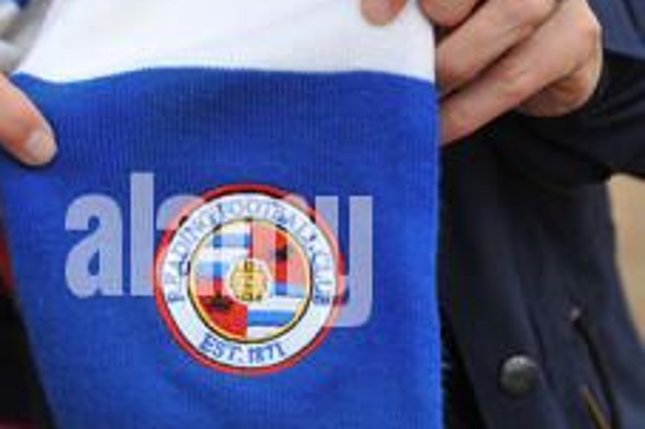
Query: Is the camera more than 70 centimeters away from the embroidered badge near x=248, y=279? Answer yes or no.
Result: Yes.
Query: From this vantage point, how far off is the point at x=137, y=359, in centimetres? Tell me briefly.
Result: The camera is separated from the point at x=137, y=359 by 94.7 centimeters.
Query: i need the depth for the point at x=66, y=140
(Unit: centimetres) Tell me briefly.
Result: The point at x=66, y=140 sits 94.2 centimeters from the camera.
Query: I need to know: is the point at x=427, y=419 over 39 centimeters from the camera? Answer yes or no.
Result: Yes.
